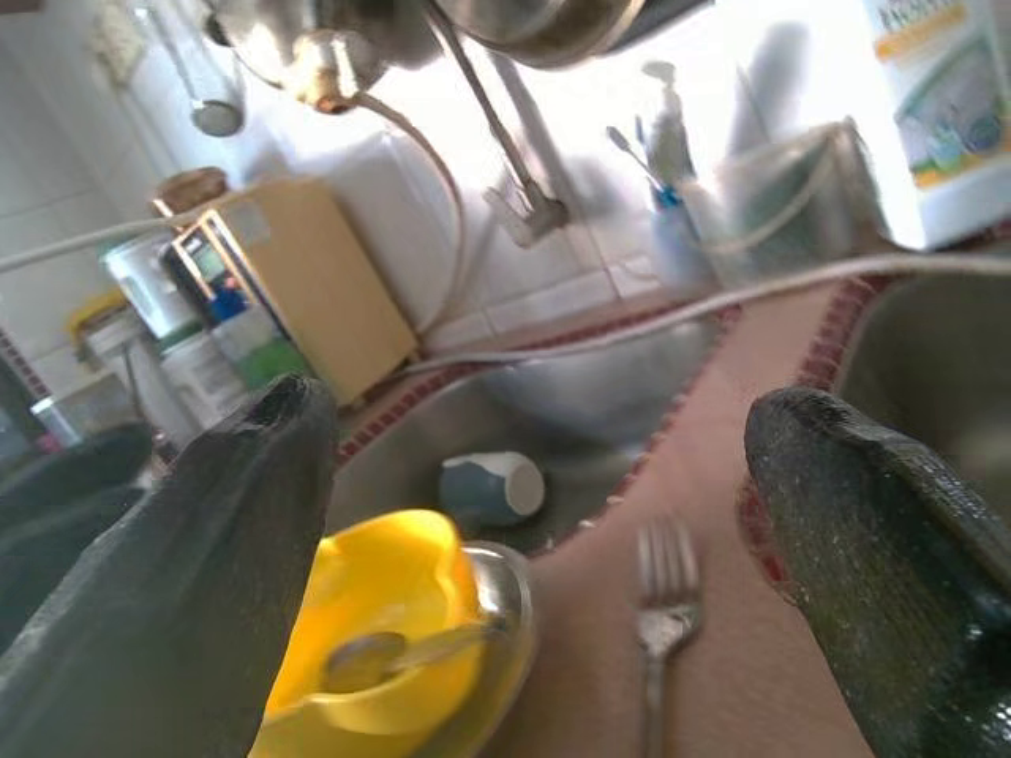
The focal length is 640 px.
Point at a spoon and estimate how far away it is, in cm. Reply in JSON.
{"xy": [367, 662], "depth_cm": 24.9}
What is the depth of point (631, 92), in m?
0.549
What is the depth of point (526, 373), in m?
0.668
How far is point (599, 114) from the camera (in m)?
0.576
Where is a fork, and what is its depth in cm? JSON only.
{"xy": [668, 569], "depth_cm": 24.4}
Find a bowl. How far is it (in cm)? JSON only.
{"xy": [395, 572], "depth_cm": 26.9}
